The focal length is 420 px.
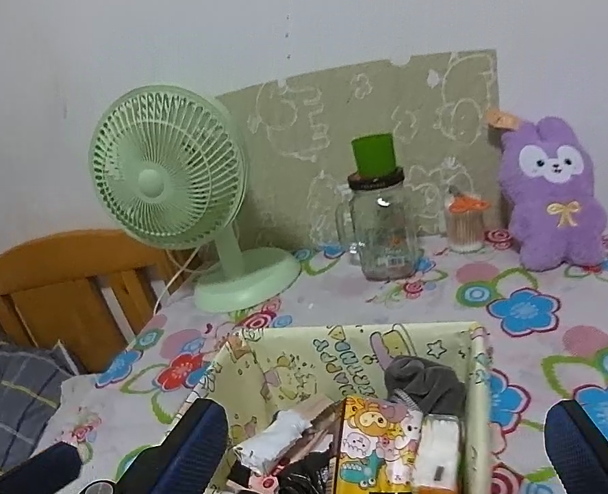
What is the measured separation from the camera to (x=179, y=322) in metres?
0.595

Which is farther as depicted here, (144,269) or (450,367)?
(144,269)

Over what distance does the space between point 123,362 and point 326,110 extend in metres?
0.467

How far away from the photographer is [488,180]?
59.5 cm

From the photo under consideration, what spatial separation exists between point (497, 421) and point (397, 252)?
27.2 cm

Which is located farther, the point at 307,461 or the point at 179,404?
the point at 179,404

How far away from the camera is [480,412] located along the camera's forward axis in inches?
7.72

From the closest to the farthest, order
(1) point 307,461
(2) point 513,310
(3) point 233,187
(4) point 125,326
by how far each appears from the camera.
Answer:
(1) point 307,461 < (2) point 513,310 < (3) point 233,187 < (4) point 125,326

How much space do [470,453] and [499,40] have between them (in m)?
0.551

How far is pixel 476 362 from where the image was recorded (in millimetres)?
231

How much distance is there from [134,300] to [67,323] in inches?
11.19

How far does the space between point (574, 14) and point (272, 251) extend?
60.0 centimetres

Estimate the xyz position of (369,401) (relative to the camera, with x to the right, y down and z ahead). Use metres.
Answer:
(0.036, 0.090, 0.232)

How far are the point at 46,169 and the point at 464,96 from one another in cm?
84.3

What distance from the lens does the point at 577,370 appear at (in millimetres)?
307

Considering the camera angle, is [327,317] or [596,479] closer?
[596,479]

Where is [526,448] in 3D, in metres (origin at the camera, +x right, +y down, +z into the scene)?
(0.162, 0.151, 0.256)

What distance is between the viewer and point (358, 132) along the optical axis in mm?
622

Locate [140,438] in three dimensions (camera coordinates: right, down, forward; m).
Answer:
(-0.180, 0.191, 0.385)

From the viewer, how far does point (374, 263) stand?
54.0cm

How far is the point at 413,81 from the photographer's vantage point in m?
0.569

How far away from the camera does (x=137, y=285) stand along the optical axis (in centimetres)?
82.5

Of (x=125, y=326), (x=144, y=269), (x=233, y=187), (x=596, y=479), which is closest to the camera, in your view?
(x=596, y=479)
